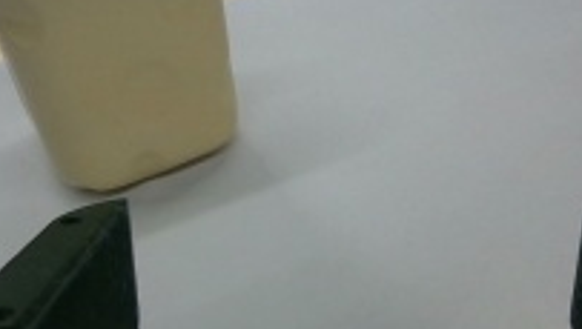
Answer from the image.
Query: Distance of the cup @ [104, 27] from the lens? I need it in meters.
Result: 0.221 m
Query: Does the spot at [557, 313] appear deeper in the image than the spot at [101, 213]? Answer yes or no.
Result: Yes
Query: What distance is the spot at [402, 270] from the camera at? I need it in meters.
Result: 0.224 m
Query: From where this photo was taken, how far away is the spot at [356, 313]? I need it in meters.
Result: 0.210 m
Query: How far is the spot at [402, 270] away from the cup @ [104, 27]? I need it in meters.
Result: 0.137 m
Query: I'd like the distance from the camera to the spot at [222, 150]. I need it in meters.
Result: 0.288 m
